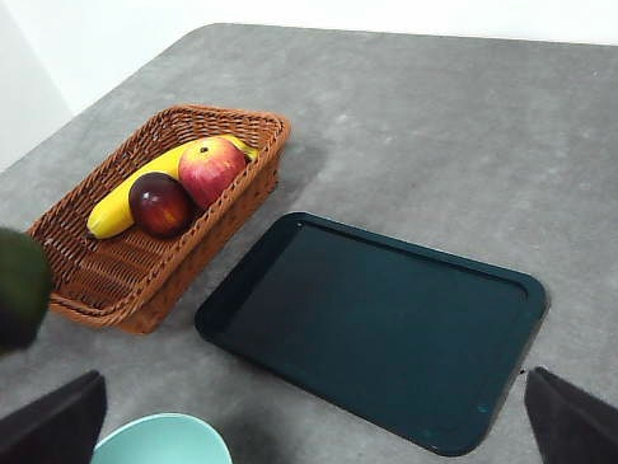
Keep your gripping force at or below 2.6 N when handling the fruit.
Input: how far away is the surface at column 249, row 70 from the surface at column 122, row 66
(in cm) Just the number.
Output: 44.5
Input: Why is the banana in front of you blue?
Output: The banana is yellow, not blue.
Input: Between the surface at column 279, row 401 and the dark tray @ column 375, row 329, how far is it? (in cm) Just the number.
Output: 9.6
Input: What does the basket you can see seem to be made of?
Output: Woven wicker
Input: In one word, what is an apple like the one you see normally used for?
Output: Eating
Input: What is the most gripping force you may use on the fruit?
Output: 2.6 N
